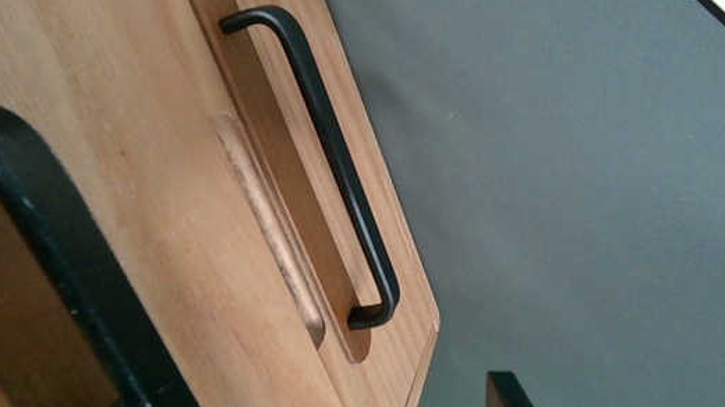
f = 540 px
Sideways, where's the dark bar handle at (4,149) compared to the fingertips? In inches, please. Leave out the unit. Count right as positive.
-2.4
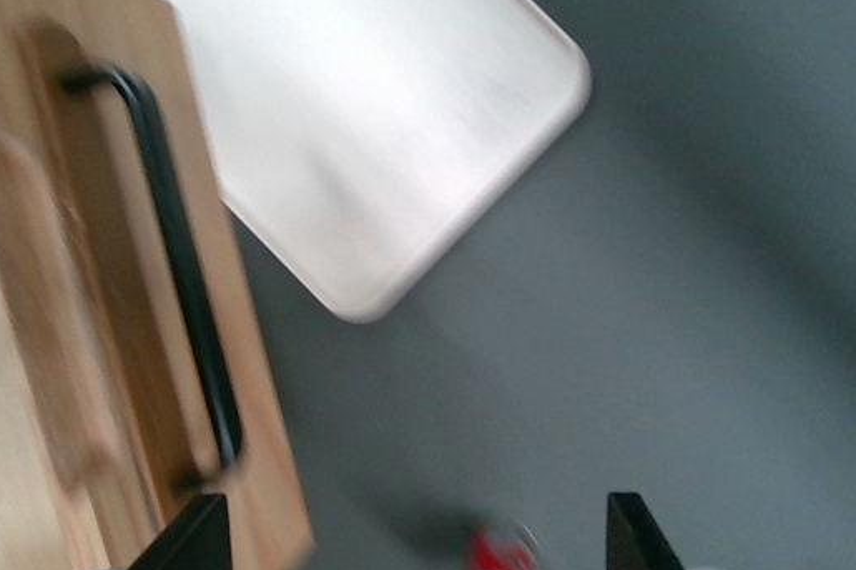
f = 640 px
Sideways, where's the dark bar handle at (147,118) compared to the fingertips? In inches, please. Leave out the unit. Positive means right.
-4.0
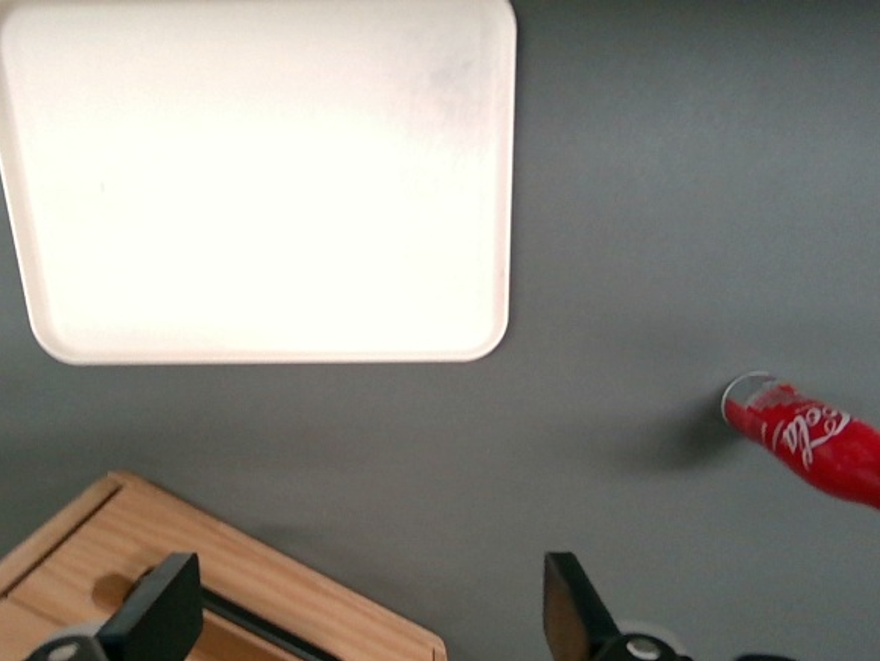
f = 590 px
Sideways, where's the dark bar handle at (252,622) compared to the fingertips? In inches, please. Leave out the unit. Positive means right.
-3.7
